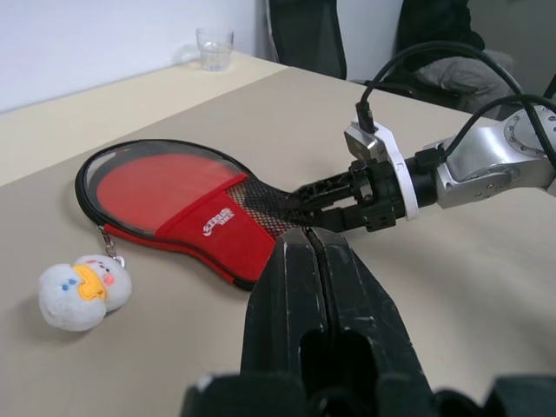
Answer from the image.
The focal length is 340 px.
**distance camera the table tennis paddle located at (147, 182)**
about 381 millimetres

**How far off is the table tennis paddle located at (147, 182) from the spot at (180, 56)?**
about 507 millimetres

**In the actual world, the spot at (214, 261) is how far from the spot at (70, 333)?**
about 116 millimetres

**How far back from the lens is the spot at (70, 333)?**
about 246 millimetres

